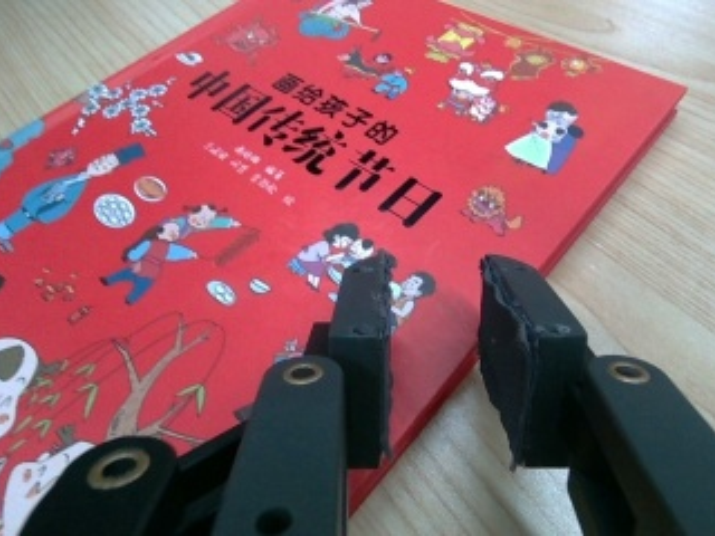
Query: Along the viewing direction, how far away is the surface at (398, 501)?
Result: 0.103 metres
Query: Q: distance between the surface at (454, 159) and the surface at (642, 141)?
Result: 0.055 metres
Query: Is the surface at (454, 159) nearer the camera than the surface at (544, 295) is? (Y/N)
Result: N
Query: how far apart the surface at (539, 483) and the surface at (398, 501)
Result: 0.030 metres
